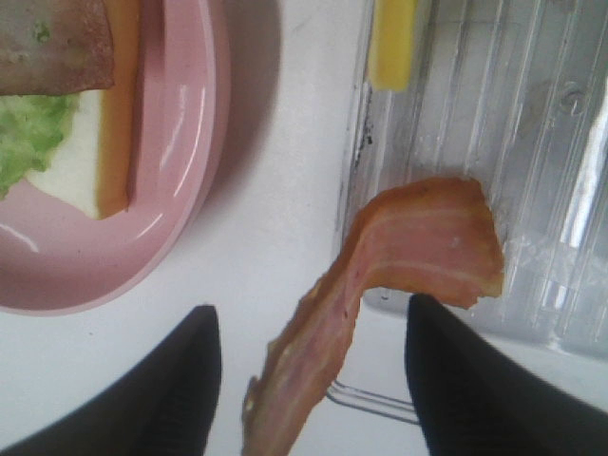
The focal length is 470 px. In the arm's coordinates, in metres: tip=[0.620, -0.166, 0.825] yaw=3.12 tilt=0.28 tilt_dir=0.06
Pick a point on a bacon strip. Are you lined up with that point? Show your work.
Bacon strip: pixel (418, 256)
Spot straight below the gripper: (305, 334)
Offset right in the picture: about 0.026 m
Offset up in the picture: about -0.005 m, after correcting for the viewing angle (in raw pixels, the point is above the landing spot)
Picture right, in the arm's axes = (cos(yaw), sin(yaw)) = (cos(3.12), sin(3.12)) = (-1.000, 0.022)
Picture up, in the arm's axes = (-sin(yaw), cos(yaw)) = (-0.022, -1.000)
Move = offset right * picture right + offset up * picture up = 0.026 * (-1.000, 0.022) + (-0.005) * (-0.022, -1.000) = (-0.026, 0.006) m
New position = tip + move = (0.620, -0.166) + (-0.026, 0.006) = (0.594, -0.160) m
Length of the move = sqrt((-0.026)^2 + 0.006^2) = 0.027 m
Lined up (within 0.02 m)? 0.027 >= 0.02, so no
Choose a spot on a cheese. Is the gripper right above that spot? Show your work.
Cheese: pixel (392, 42)
Spot straight below the gripper: (305, 334)
Offset right in the picture: about 0.016 m
Offset up in the picture: about 0.070 m
Picture right, in the arm's axes = (cos(yaw), sin(yaw)) = (cos(3.12), sin(3.12)) = (-1.000, 0.022)
Picture up, in the arm's axes = (-sin(yaw), cos(yaw)) = (-0.022, -1.000)
Move = offset right * picture right + offset up * picture up = 0.016 * (-1.000, 0.022) + 0.070 * (-0.022, -1.000) = (-0.018, -0.070) m
New position = tip + move = (0.620, -0.166) + (-0.018, -0.070) = (0.602, -0.236) m
Length of the move = sqrt((-0.018)^2 + (-0.070)^2) = 0.072 m
Lined up (within 0.02 m)? 0.072 >= 0.02, so no
